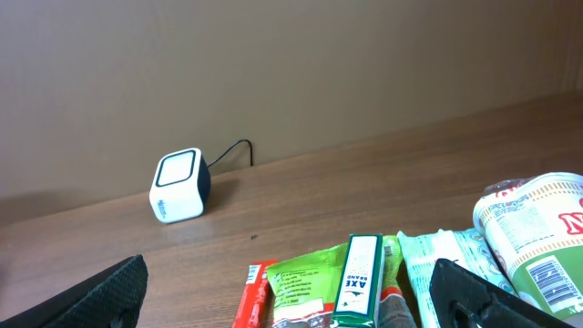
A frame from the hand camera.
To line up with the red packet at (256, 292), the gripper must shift left.
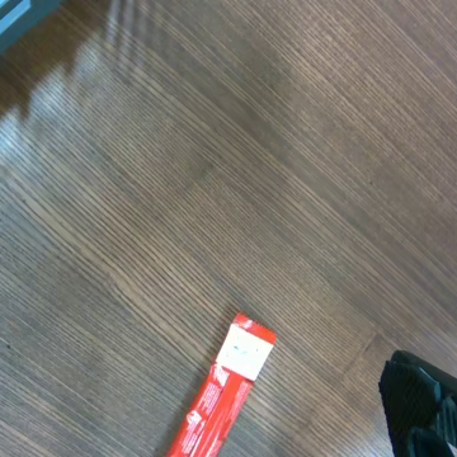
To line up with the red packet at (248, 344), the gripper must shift right.
